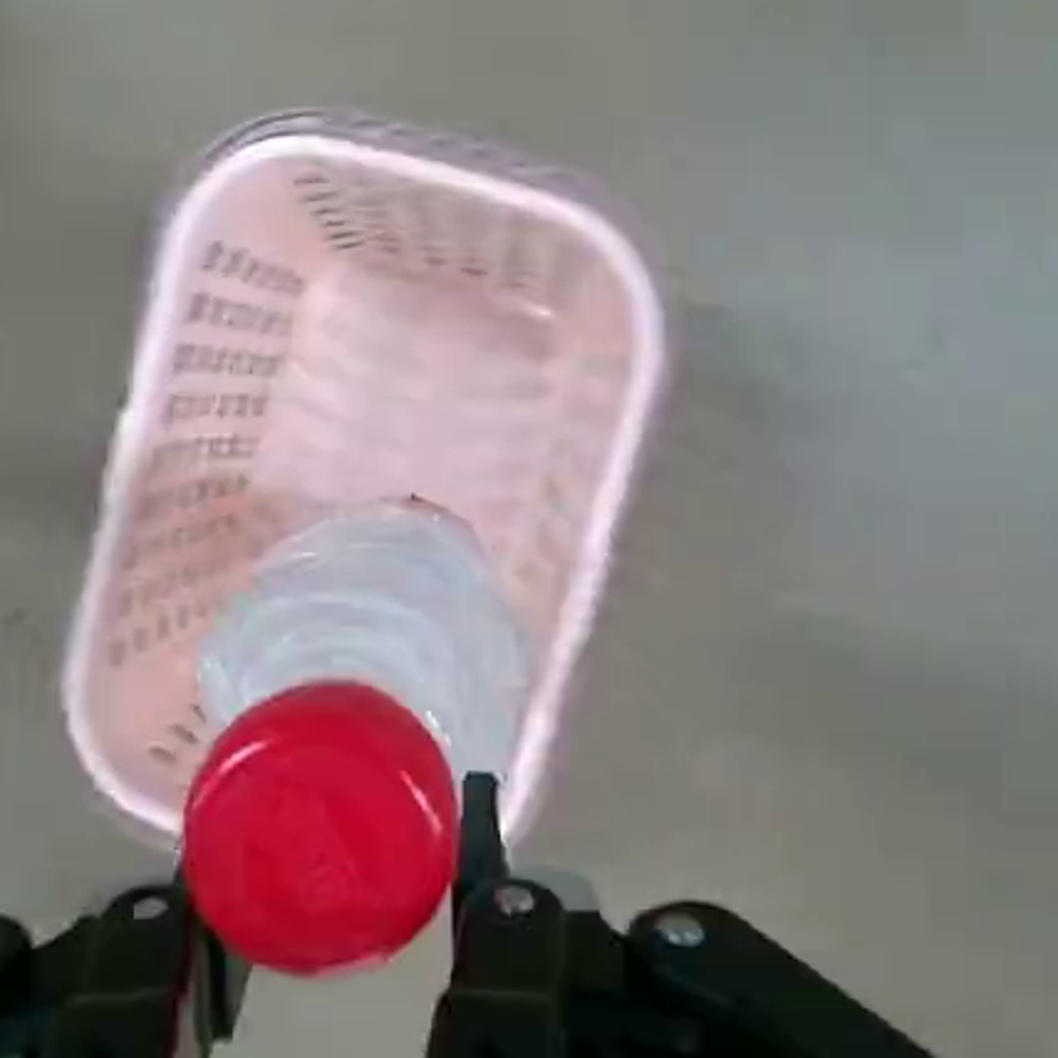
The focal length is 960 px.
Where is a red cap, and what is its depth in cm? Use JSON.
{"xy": [320, 806], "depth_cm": 10.6}
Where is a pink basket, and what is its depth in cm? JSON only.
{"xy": [392, 313], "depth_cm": 52.6}
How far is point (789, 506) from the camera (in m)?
0.52
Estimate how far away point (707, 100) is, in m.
0.50
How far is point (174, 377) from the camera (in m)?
0.40
